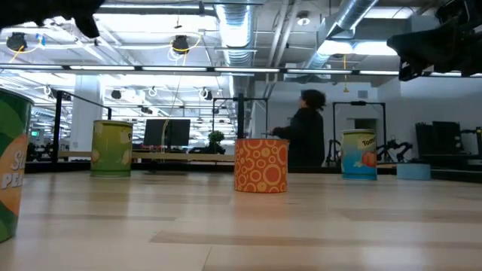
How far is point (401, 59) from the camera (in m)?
0.458
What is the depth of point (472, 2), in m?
0.351
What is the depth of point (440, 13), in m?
0.395
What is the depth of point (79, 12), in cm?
41.6
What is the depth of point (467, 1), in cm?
35.1
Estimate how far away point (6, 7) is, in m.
0.360
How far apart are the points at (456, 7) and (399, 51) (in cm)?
10.3
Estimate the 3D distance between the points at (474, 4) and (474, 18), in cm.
1.9
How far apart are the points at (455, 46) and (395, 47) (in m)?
0.071
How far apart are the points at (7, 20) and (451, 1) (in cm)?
67.9
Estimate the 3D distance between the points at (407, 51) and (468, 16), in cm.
8.8
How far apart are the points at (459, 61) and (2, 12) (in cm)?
67.3
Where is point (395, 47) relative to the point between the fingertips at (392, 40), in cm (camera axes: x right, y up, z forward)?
0.8, -0.8, 0.5
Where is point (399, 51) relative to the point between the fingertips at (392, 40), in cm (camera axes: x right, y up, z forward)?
1.5, -1.5, 0.6
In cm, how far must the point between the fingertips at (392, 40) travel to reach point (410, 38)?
2.3
